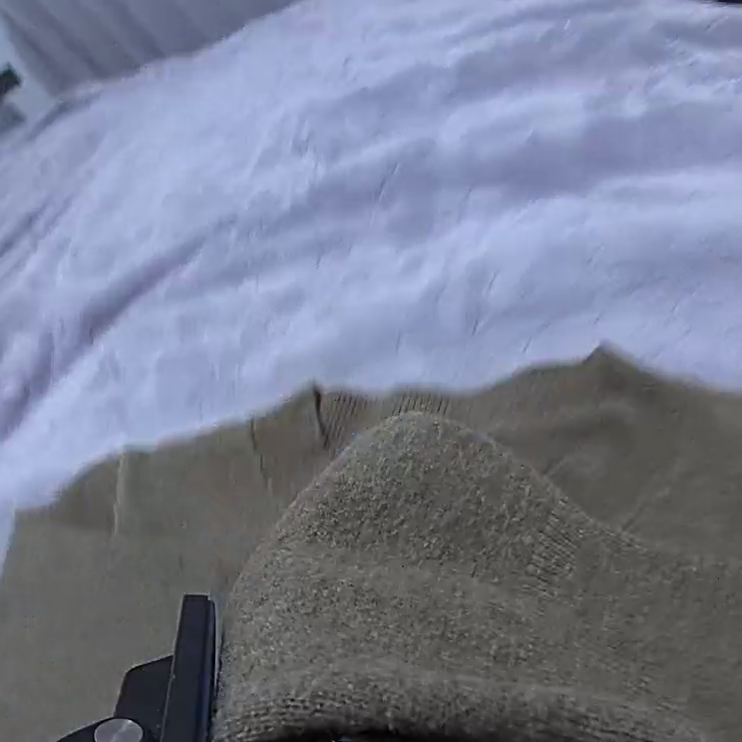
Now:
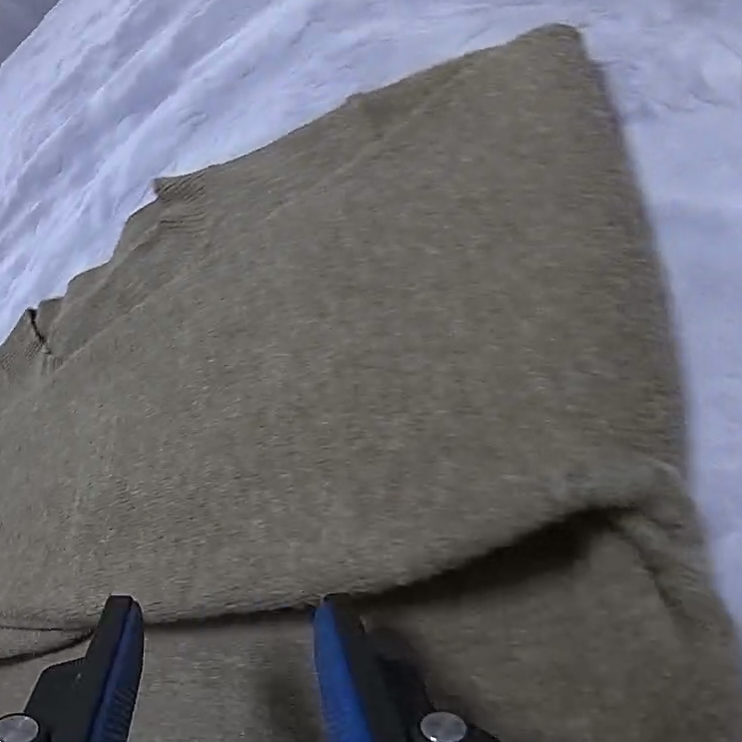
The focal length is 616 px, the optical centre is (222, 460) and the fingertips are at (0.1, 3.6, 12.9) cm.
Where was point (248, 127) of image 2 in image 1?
[719, 340]
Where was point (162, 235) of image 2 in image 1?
[598, 433]
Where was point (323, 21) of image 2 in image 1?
out of view
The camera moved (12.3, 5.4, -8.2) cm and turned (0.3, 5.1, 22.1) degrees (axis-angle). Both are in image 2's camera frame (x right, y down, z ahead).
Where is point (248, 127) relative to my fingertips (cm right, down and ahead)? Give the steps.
Same point in image 1: (719, 340)
Lens distortion: too large to triangulate
Depth: about 25.6 cm
Right of the camera: about 1.2 cm
Down from the camera: about -15.5 cm
Offset = (right, down, depth) - fingertips = (1.2, -15.5, 25.6) - (0.1, 3.6, 12.9) = (1.1, -19.1, 12.7) cm
If I closed now, would that point be between the fingertips? no
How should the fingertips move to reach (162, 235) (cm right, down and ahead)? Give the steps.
Same point in image 1: (598, 433)
Lens distortion: too large to triangulate
Depth: about 27.2 cm
Right of the camera: about -2.8 cm
Down from the camera: about -10.5 cm
Offset = (right, down, depth) - fingertips = (-2.8, -10.5, 27.2) - (0.1, 3.6, 12.9) = (-2.9, -14.1, 14.3) cm
If I closed now, would that point be between the fingertips? no
